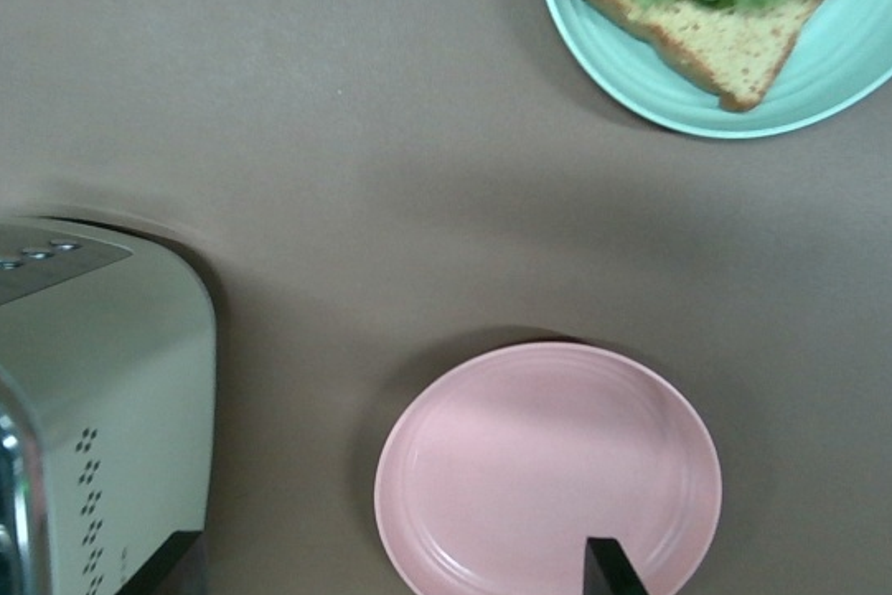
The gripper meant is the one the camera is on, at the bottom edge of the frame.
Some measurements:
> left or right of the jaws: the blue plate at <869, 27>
right
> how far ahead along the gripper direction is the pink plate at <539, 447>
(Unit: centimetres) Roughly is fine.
22 centimetres
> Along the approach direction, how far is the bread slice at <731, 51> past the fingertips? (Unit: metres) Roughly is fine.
0.14 metres
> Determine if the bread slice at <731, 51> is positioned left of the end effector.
no
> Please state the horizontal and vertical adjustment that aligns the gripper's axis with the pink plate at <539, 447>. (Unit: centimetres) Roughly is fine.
right by 7 centimetres / down by 3 centimetres
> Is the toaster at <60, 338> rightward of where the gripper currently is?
no
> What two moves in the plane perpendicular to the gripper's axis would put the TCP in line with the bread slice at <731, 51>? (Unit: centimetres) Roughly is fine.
right by 15 centimetres / up by 18 centimetres
